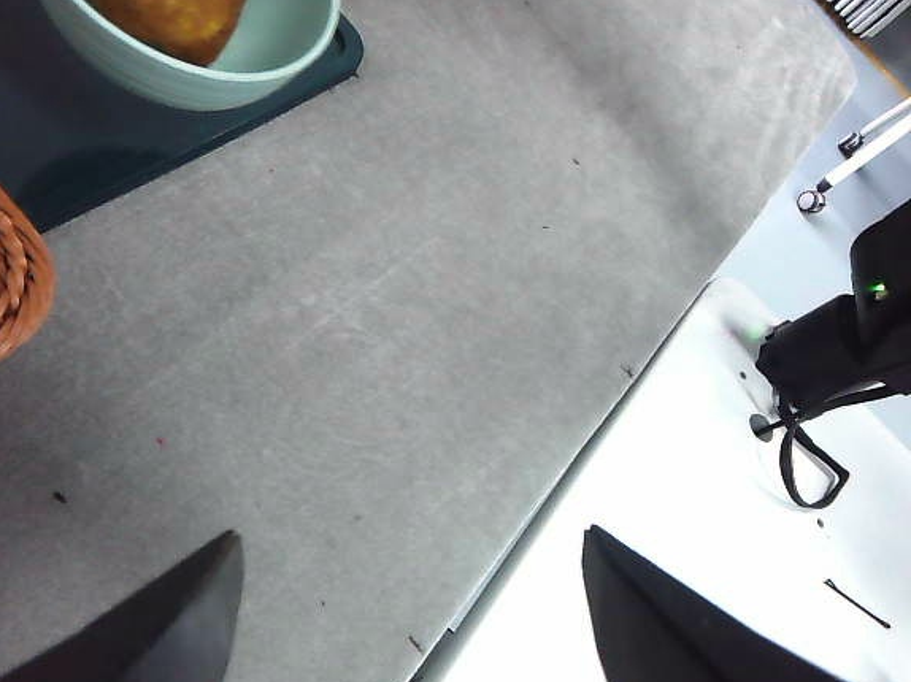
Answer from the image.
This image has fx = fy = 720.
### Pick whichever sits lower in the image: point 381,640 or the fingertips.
Point 381,640

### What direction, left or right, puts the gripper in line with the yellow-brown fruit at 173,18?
left

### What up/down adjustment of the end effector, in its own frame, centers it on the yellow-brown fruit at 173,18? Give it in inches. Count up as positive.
4.1

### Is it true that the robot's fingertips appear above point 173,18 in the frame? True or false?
False

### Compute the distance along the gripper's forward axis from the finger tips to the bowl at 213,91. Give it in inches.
8.1

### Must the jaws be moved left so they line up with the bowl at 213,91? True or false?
True

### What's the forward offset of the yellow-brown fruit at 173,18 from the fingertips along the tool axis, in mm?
232

